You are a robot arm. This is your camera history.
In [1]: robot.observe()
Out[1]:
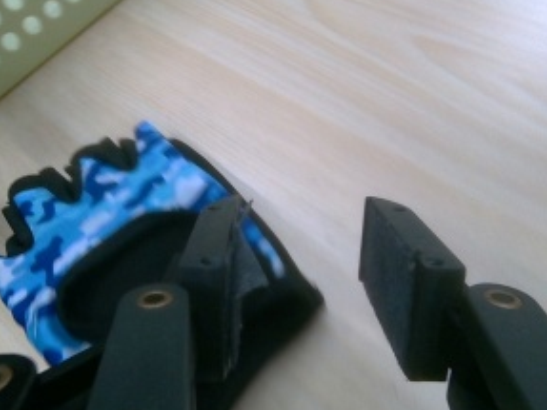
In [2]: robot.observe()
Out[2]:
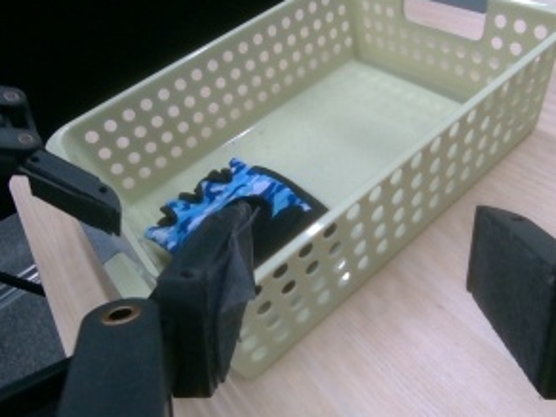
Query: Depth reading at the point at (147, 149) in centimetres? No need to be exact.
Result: About 34cm.
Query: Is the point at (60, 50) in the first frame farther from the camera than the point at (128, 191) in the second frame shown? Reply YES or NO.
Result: NO.
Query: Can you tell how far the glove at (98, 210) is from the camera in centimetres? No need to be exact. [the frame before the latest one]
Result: About 16cm.
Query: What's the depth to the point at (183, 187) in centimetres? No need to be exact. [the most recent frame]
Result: About 35cm.
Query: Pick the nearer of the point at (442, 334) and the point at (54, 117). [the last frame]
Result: The point at (442, 334).
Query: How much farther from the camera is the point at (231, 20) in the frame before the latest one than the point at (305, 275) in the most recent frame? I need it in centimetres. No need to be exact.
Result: 4cm.
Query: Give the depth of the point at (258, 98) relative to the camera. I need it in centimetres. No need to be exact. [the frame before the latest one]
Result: About 21cm.
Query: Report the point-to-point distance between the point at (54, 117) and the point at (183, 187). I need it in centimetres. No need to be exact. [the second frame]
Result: About 89cm.
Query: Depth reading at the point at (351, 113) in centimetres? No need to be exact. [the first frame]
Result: About 19cm.
